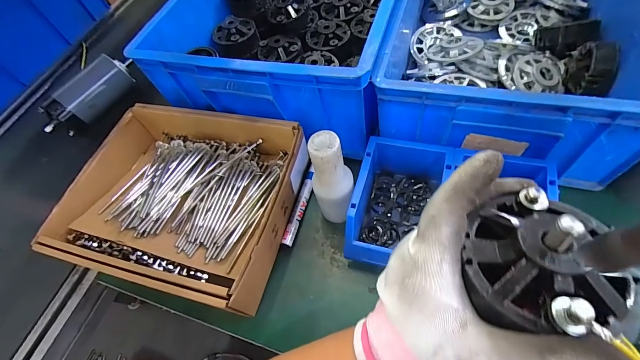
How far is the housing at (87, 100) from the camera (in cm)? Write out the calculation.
Edge pixels: (43, 131), (131, 59)
Real size: about 23.5 cm
Size in the image = sqrt((131 - 43)^2 + (131 - 59)^2) = 114 px
Focal length: about 310 px
Distance from the camera = focal length * real size / size in the image = 310 * 23.5 / 114 = 63.9 cm
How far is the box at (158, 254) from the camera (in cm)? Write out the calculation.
Edge pixels: (47, 216), (267, 284)
Real size: about 31.9 cm
Size in the image = sqrt((267 - 47)^2 + (284 - 216)^2) = 230 px
Distance from the camera = focal length * real size / size in the image = 310 * 31.9 / 230 = 43.0 cm
